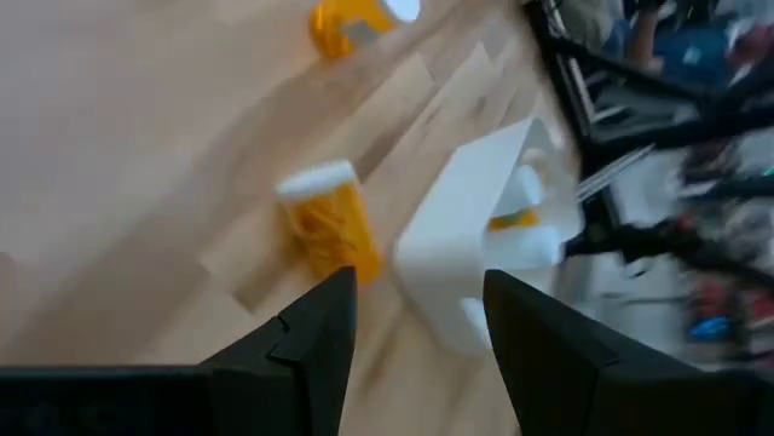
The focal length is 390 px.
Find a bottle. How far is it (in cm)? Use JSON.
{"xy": [321, 199], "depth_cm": 21.2}
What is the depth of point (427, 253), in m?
0.269
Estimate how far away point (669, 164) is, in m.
4.990
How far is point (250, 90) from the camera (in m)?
0.227
